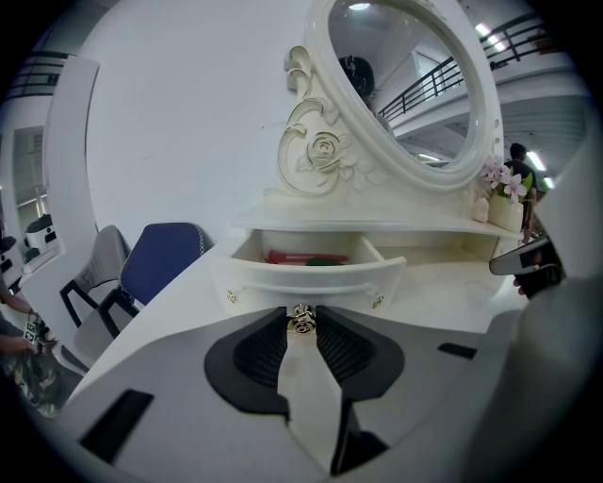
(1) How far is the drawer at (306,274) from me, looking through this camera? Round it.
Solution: Somewhere near 10 cm.
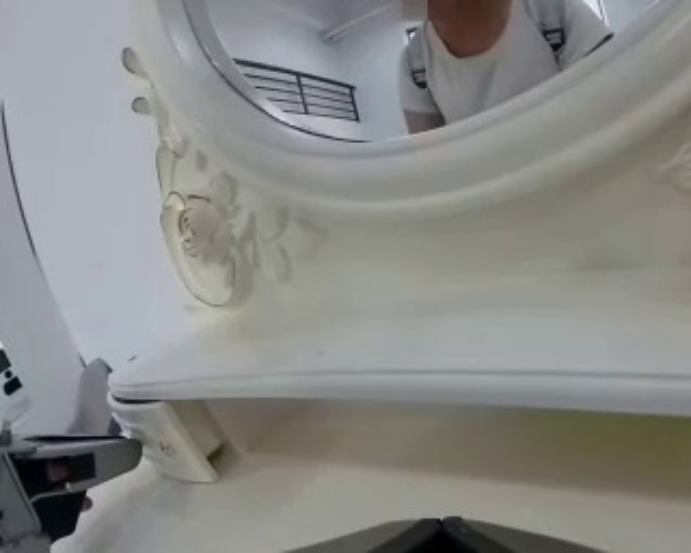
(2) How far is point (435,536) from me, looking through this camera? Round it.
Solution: Somewhere near 7 cm.
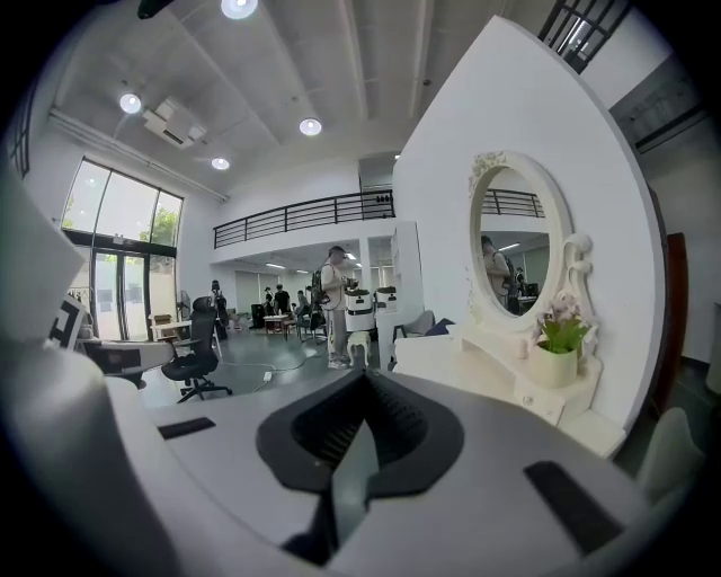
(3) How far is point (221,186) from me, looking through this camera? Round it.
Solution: Somewhere near 437 cm.
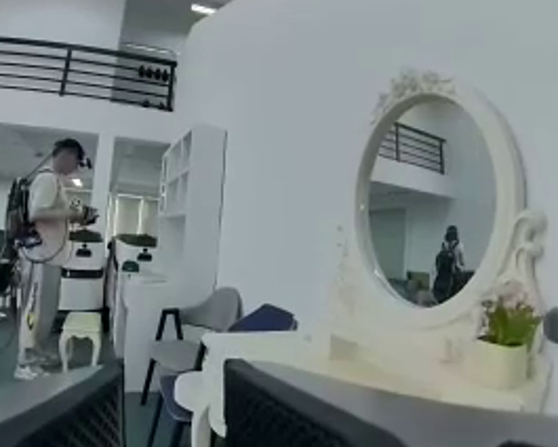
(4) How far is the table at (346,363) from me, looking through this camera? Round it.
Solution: Somewhere near 92 cm.
